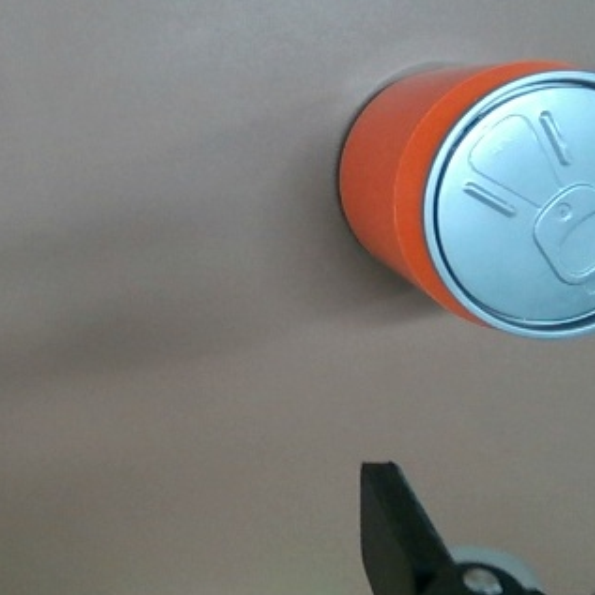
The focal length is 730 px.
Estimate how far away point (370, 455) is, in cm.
66.8
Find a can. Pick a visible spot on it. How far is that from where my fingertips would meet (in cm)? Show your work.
Where the fingertips would meet: at (148, 475), depth ≈ 16.4 cm
Can: at (522, 188), depth ≈ 43.2 cm
Ahead = object depth − fingertip depth = 43.2 − 16.4 = 26.8 cm
Right of the fingertips ≈ 20.6 cm
Down from the fingertips ≈ -7.3 cm
Distance = √(ahead² + right² + down²) = √(26.8² + 20.6² + (-7.3)²) = 34.6 cm
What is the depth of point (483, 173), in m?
0.432
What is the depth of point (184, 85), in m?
0.615
